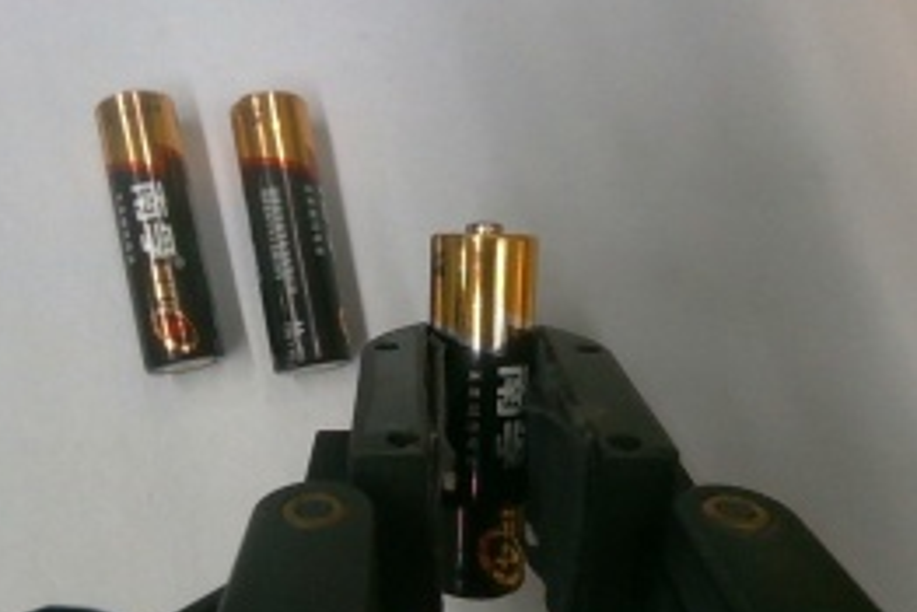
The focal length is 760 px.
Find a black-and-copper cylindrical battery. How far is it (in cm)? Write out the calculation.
Pixel: (267, 117)
Edge pixels: (265, 91), (312, 364)
Span in pixels = sqrt((312 - 265)**2 + (364 - 91)**2) = 277 px
Real span ~ 4.9 cm
Depth = focal length * real span / span in pixels = 760 * 4.9 / 277 = 13.4 cm
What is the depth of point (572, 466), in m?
0.078
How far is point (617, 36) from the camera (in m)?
0.149
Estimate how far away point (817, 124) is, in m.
0.147
